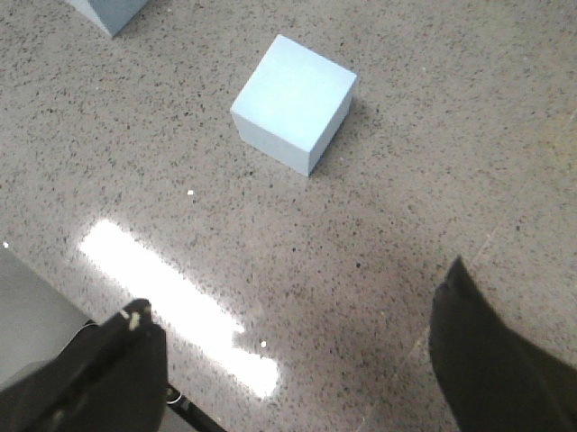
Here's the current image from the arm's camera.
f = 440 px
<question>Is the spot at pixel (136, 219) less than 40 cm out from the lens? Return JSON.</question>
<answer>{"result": true}</answer>
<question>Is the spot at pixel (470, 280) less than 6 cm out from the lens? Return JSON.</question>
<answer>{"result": false}</answer>
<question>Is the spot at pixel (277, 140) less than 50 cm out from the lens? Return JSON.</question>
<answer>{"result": true}</answer>
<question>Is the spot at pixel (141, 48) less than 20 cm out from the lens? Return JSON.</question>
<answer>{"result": false}</answer>
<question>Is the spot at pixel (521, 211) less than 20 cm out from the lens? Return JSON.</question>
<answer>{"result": false}</answer>
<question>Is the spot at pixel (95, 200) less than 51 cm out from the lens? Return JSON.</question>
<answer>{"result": true}</answer>
